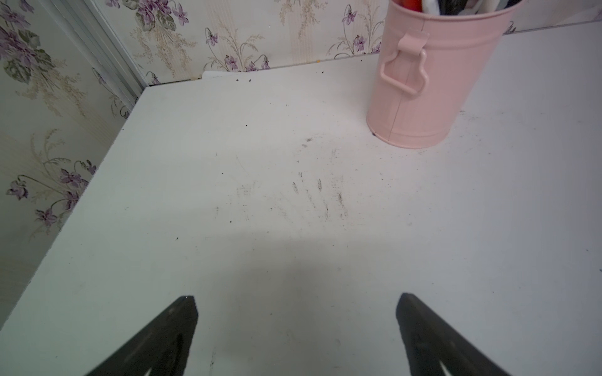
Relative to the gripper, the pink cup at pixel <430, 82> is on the right.
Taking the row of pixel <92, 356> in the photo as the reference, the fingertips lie above it.
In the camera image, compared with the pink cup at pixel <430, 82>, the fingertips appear lower.
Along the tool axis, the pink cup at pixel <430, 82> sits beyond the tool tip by 12.7 cm.
